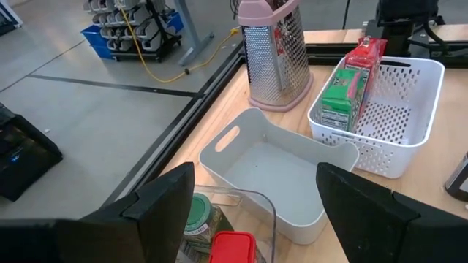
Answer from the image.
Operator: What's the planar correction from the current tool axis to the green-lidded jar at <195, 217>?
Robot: It's 5.4 centimetres to the left and 11.7 centimetres down in the gripper's frame.
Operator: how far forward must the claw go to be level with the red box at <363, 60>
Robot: The red box at <363, 60> is 26.5 centimetres ahead.
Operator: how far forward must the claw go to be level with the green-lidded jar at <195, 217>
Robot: The green-lidded jar at <195, 217> is 11.3 centimetres ahead.
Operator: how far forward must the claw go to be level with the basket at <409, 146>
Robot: The basket at <409, 146> is 16.7 centimetres ahead.
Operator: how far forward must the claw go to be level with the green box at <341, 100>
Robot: The green box at <341, 100> is 20.6 centimetres ahead.
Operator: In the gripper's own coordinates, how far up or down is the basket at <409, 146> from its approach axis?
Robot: The gripper's vertical error to the basket at <409, 146>, expressed in its own frame, is 5.7 centimetres down.
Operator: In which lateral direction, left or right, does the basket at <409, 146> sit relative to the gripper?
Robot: Looks like right.
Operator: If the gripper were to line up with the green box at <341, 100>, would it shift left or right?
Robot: Hmm, right.
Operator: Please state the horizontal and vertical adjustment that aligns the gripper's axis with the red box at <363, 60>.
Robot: In gripper coordinates, pointing the fingers straight at the red box at <363, 60> calls for a shift of 17.6 centimetres to the right and 3.9 centimetres up.
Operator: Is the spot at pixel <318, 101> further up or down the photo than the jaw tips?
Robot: In the photo, the spot at pixel <318, 101> appears further up.
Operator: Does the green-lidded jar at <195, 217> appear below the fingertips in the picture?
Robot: Yes.
